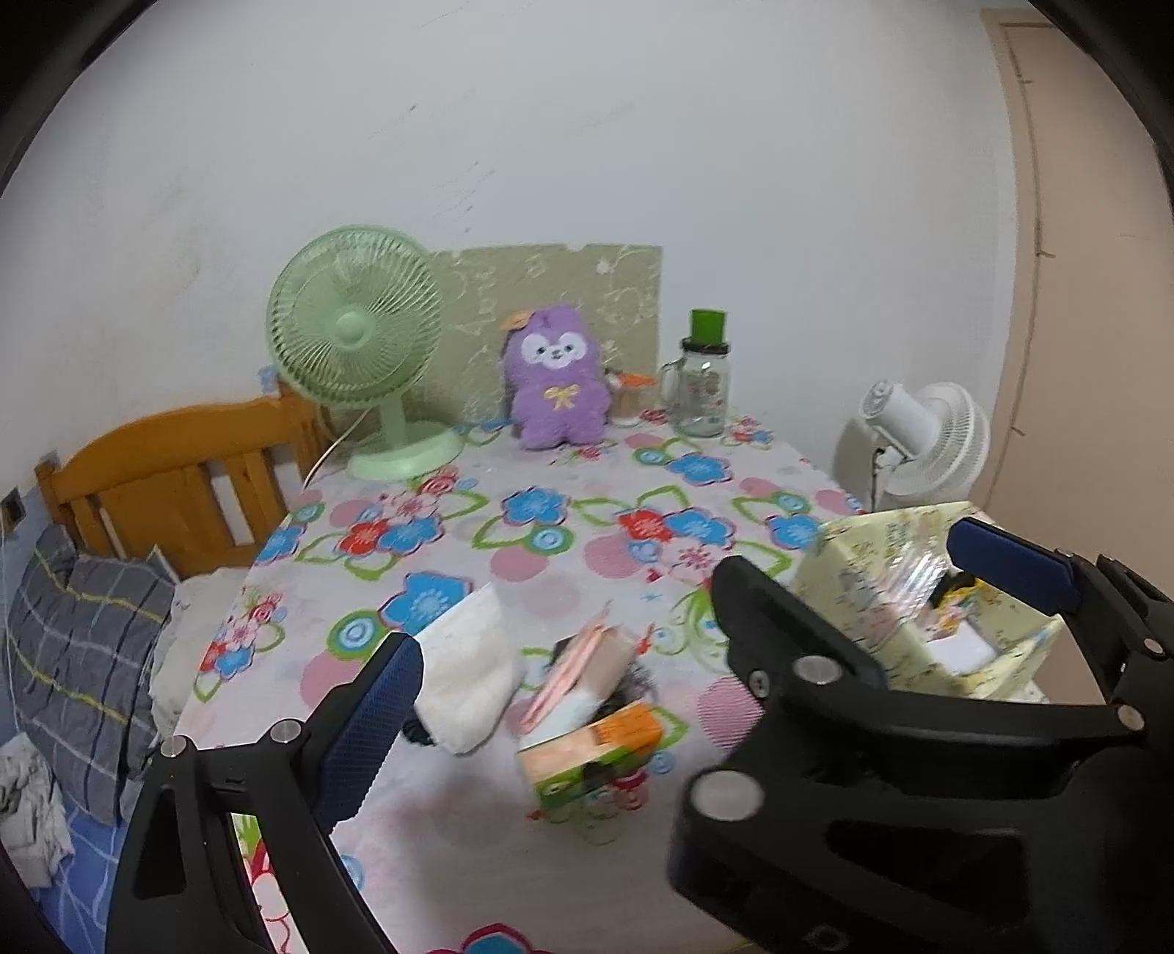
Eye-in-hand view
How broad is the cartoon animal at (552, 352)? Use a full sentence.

The width across the cartoon animal at (552, 352) works out to 5.1 in.

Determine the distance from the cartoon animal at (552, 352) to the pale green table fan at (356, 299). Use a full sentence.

Going straight from the cartoon animal at (552, 352) to the pale green table fan at (356, 299) covers 11.2 in.

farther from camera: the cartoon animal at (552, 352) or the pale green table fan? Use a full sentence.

Between the cartoon animal at (552, 352) and the pale green table fan, the one lying at greater depth is the cartoon animal.

